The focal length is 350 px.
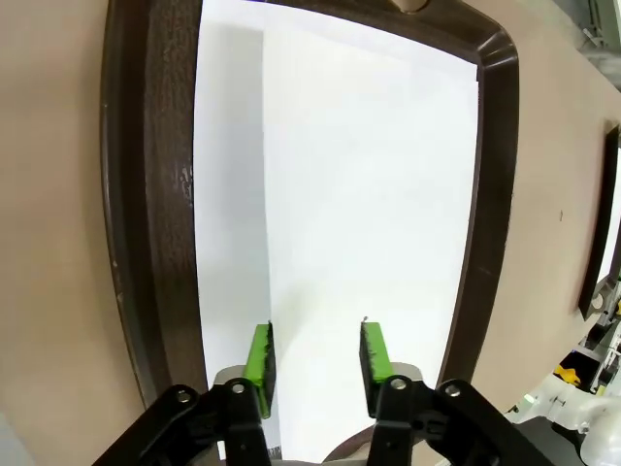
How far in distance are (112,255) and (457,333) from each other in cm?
29.8

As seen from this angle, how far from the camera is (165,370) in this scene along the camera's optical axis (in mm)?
176

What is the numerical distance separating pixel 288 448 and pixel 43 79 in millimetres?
294

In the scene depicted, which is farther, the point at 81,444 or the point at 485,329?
the point at 485,329

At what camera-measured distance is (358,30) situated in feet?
0.597

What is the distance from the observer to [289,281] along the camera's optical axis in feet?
0.669

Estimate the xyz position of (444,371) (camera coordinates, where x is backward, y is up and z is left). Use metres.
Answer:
(-0.325, -0.137, -0.138)

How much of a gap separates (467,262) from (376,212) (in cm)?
12.2

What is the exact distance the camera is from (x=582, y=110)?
0.377 metres

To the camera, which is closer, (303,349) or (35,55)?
(35,55)

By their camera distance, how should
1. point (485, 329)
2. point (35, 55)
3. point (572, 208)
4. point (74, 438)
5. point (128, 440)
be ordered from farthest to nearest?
point (572, 208)
point (485, 329)
point (74, 438)
point (35, 55)
point (128, 440)

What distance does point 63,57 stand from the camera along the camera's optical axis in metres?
0.123

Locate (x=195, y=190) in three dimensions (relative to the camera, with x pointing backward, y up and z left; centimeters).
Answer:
(-16.4, 2.3, 5.6)

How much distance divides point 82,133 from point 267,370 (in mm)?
137

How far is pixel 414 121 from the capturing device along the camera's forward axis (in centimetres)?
22.0

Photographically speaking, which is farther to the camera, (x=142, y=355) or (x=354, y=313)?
(x=354, y=313)

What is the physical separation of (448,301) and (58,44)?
333mm

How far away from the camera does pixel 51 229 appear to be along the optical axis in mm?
141

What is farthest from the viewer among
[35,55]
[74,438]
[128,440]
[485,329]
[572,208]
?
[572,208]

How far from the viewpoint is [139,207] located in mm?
152

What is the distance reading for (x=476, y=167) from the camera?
0.264m

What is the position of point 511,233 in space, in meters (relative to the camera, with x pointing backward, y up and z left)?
(-0.328, 0.005, -0.212)

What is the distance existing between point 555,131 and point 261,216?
1.234 feet
